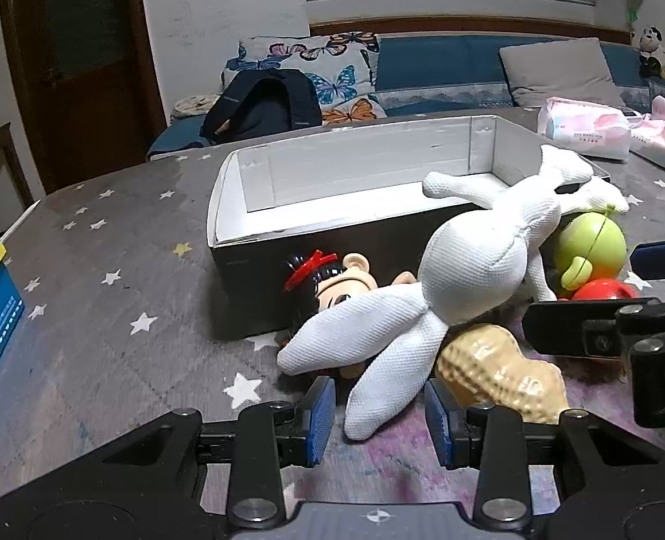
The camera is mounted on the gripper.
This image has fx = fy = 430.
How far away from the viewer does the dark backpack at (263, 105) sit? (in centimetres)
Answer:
About 135.6 centimetres.
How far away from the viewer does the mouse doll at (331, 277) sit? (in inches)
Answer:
About 8.9 inches.
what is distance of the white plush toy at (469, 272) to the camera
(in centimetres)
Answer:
About 18.9 centimetres.
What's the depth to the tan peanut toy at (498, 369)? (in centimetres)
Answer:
About 18.6 centimetres.
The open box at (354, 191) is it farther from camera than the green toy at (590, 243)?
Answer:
Yes.
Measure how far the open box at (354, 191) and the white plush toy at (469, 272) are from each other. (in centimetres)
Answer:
About 26.4 centimetres.
